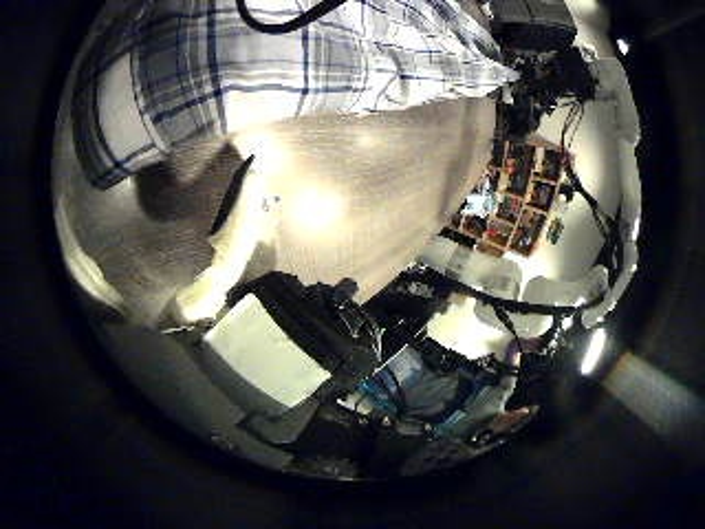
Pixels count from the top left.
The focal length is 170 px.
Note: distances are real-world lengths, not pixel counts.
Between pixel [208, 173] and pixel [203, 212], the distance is 1 inch.
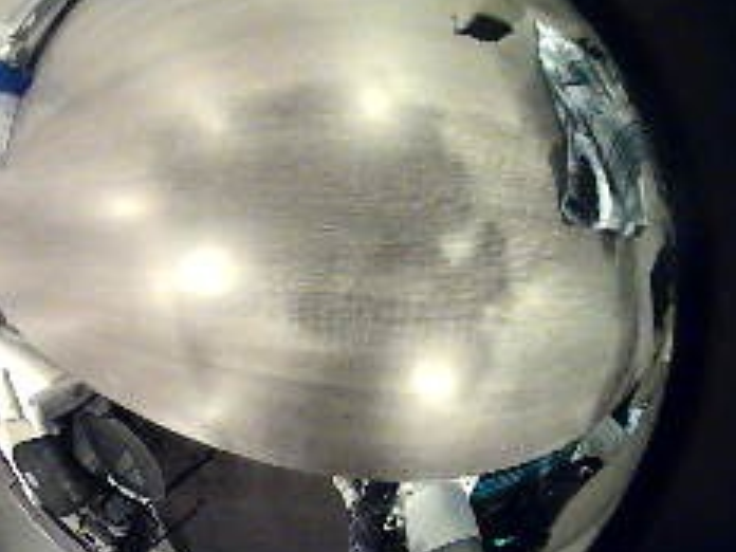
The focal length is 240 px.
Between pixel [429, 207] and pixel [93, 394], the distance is 60 inches.
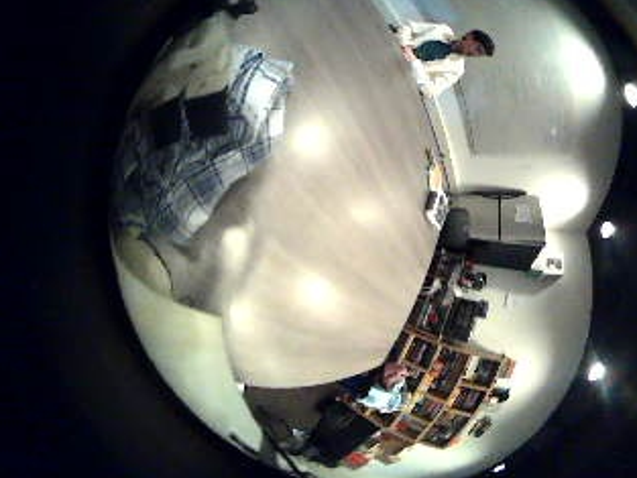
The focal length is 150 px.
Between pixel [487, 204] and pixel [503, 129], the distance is 43 inches.
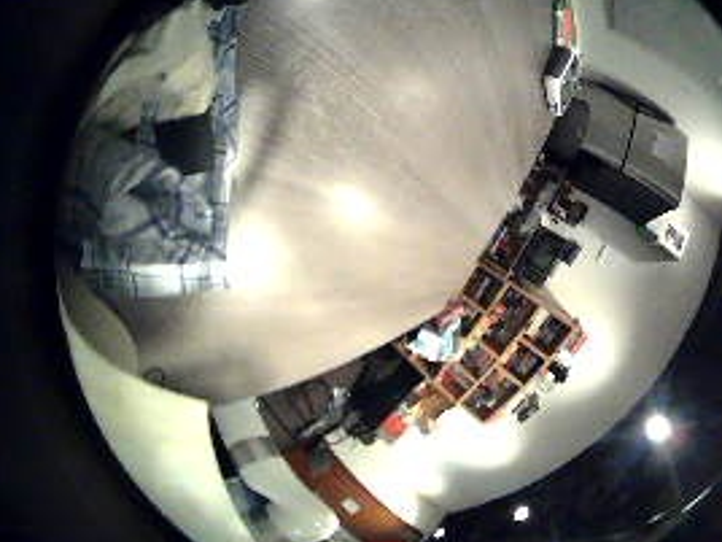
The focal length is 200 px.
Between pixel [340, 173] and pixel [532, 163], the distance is 24 inches.
